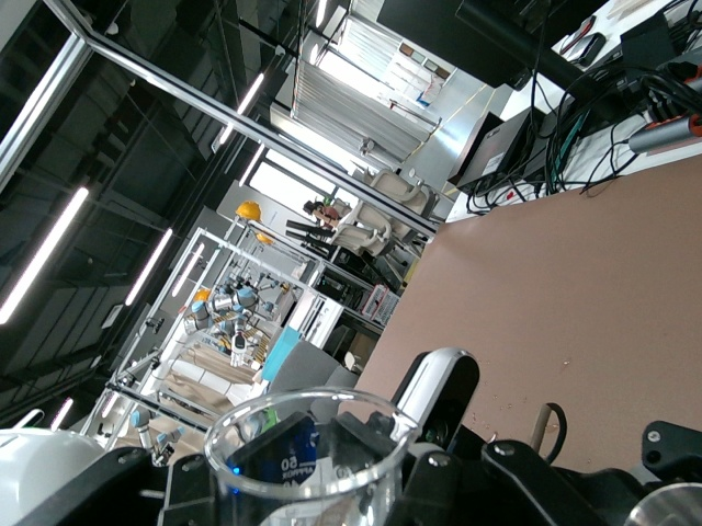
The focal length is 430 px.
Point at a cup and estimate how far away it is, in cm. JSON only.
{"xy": [310, 457], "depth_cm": 13.4}
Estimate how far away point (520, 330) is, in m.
0.658
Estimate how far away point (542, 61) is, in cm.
69.9
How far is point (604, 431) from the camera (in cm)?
43.3
